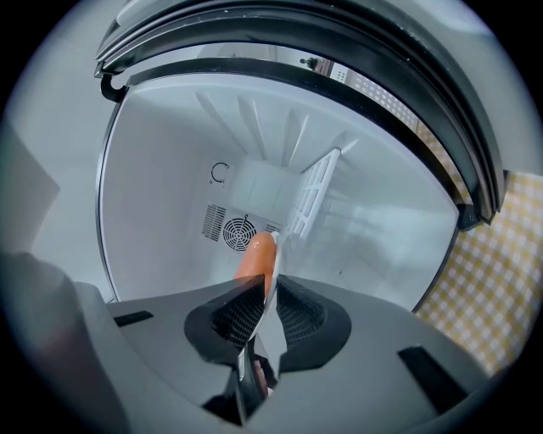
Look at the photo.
Checking: how far is the point at (222, 100) from my camera right now?
3.1 inches.
Checking: how far is the point at (215, 261) from my camera right now?
12.4 inches.
which is nearer, the point at (209, 208) or the point at (383, 221)
The point at (383, 221).
Who's farther from the camera here, the point at (192, 230) or the point at (172, 120)?
The point at (192, 230).
How far from the camera would you say the point at (326, 203) is?
10.9 inches.
